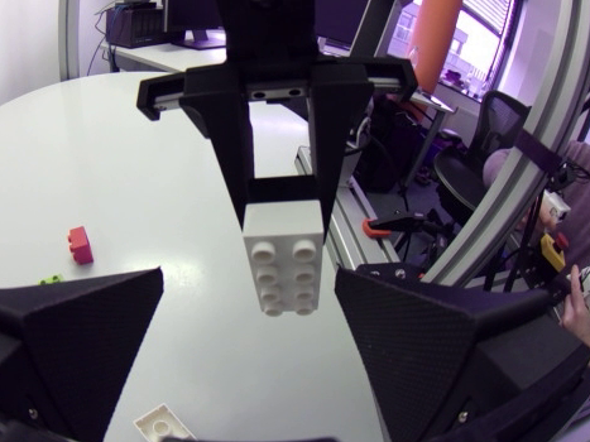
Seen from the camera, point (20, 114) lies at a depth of 43 centimetres.
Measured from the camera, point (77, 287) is 6 centimetres away.
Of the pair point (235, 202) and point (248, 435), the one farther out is point (248, 435).
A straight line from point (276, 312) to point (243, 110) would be 10 centimetres long.
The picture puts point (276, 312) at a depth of 14 centimetres.
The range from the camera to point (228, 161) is 13 centimetres.
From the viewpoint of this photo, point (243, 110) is 13 centimetres away.
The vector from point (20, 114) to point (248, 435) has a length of 82 centimetres.
